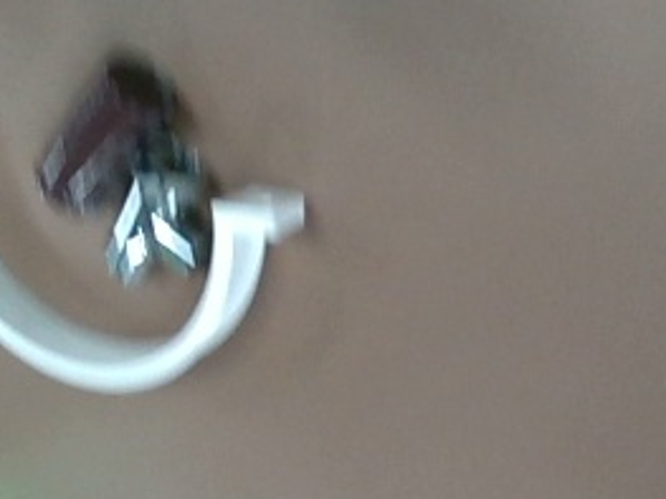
> What's the as-the-crow-flies distance from pixel (193, 163) to pixel (289, 188), in centimetres?
About 4.0 cm
> What's the as-the-crow-flies distance from pixel (522, 21) to pixel (92, 333), in centimetres?
About 23.7 cm
> What's the as-the-crow-flies distance from pixel (163, 188) to pixel (482, 97), in centimetres?
About 12.7 cm
> What's the camera depth reading for pixel (522, 21), in centimetres?
About 32.0 cm
> Is the gap between the camera and pixel (193, 163) smaller than 80 cm?
Yes
